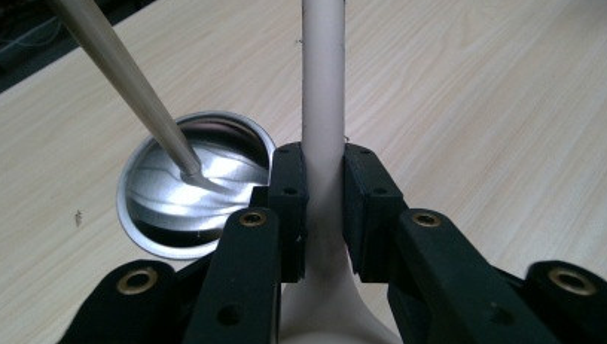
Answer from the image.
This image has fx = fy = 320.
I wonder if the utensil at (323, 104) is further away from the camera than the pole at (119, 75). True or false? false
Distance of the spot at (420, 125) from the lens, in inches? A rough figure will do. 12 in
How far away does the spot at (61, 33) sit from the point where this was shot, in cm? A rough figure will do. 143 cm
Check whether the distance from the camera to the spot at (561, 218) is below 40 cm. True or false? true
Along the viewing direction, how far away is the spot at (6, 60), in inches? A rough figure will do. 54 in
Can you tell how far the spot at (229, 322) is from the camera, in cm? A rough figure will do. 5 cm
